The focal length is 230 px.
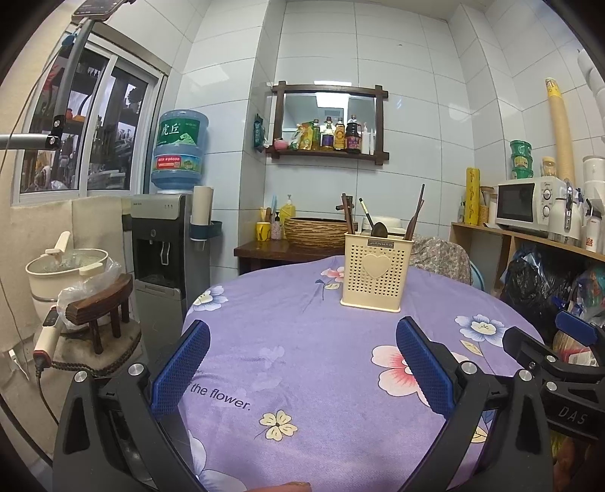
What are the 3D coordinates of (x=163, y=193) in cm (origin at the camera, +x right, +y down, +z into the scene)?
(-60.5, -26.1, 85.3)

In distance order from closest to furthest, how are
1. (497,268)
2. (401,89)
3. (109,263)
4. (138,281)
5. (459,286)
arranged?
(109,263) < (459,286) < (138,281) < (497,268) < (401,89)

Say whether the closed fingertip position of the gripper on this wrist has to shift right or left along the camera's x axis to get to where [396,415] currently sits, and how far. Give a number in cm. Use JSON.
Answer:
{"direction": "right", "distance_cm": 10.0}

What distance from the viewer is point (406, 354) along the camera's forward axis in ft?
0.32

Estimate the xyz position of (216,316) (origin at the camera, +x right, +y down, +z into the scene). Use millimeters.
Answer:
(-160, 116, 396)

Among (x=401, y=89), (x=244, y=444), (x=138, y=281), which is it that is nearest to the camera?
(x=244, y=444)

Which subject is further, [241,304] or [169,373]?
[241,304]

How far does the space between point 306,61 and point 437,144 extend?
1089mm

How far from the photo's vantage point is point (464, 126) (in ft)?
3.91

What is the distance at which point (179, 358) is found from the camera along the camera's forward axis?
76 mm

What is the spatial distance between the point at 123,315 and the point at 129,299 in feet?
1.89

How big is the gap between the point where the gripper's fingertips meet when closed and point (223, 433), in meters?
0.16

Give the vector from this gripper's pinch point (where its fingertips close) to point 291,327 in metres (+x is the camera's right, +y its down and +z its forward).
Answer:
(-0.020, 0.091, 0.256)

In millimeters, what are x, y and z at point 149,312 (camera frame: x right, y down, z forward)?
(-757, 287, 938)

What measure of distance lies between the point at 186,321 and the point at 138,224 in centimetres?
77.2

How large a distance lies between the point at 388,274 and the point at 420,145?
1.28 m

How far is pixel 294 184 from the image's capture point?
1430 mm

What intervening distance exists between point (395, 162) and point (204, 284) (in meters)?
1.35

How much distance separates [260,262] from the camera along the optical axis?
108.5cm

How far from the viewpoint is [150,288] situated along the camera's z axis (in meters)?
0.91

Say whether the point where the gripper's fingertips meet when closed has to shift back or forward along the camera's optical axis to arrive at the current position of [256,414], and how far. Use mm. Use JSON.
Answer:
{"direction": "forward", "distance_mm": 63}

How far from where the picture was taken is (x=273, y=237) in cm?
135.9

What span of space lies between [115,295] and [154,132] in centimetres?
99.2

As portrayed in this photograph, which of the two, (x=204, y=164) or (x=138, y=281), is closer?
(x=138, y=281)

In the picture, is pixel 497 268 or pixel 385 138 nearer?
pixel 497 268

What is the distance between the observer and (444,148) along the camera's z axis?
49.47 inches

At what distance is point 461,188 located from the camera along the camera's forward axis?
129.1 centimetres
